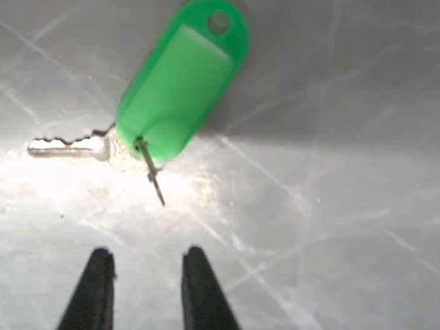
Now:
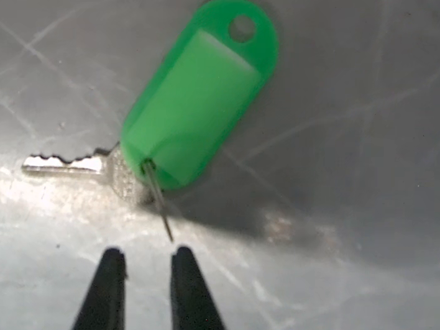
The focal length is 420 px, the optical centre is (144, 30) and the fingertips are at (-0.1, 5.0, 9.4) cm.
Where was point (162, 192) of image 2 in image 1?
[153, 165]
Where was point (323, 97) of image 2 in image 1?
[287, 78]
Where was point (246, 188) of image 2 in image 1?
[224, 157]
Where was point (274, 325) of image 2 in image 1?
[249, 270]
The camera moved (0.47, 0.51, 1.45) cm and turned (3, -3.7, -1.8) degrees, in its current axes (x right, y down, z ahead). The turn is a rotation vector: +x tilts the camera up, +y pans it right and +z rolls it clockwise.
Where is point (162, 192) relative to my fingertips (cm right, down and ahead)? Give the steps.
Match in image 1: (153, 165)
Lens distortion: small
Without the rotation = (153, 165) rotated by (-3, 3.7, 1.8) degrees = (176, 191)
Disparity in x = 176 - 162 = 14 px
Pixels from centre = 176 - 144 = 32 px
Depth = (focal length * move right - pixels from centre * move ahead) / disparity = (420 * 0.47 - 32 * 1.45) / 14 = (197.4 - 46.4) / 14 = 151 / 14 = 10.8 cm
Right of the camera: about 0.5 cm
Down from the camera: about 3.9 cm
Offset = (right, down, depth) - fingertips = (0.5, 3.9, 10.8) - (-0.1, 5.0, 9.4) = (0.6, -1.1, 1.4) cm
Is that point where the fingertips would close? no
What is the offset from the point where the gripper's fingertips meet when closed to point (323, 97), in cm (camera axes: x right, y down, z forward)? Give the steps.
Match in image 1: (287, 78)
Lens distortion: small
Without the rotation = (287, 78) rotated by (-3, 3.7, 1.8) degrees = (317, 107)
Disparity in y = 107 - 97 = 10 px
Pixels from centre = 107 - 30 = 77 px
Depth = (focal length * move down - pixels from centre * move ahead) / disparity = (420 * 0.51 - 77 * 1.45) / 10 = (214.2 - 111.65) / 10 = 102.55 / 10 = 10.3 cm
Right of the camera = (x - centre x) * depth / focal length = (323 - 144) * 10.3 / 420 = 4.4 cm
Down from the camera = (y - centre y) * depth / focal length = (97 - 30) * 10.3 / 420 = 1.6 cm
Offset = (right, down, depth) - fingertips = (4.4, 1.6, 10.3) - (-0.1, 5.0, 9.4) = (4.5, -3.4, 0.9) cm
Is that point where the fingertips would close? no
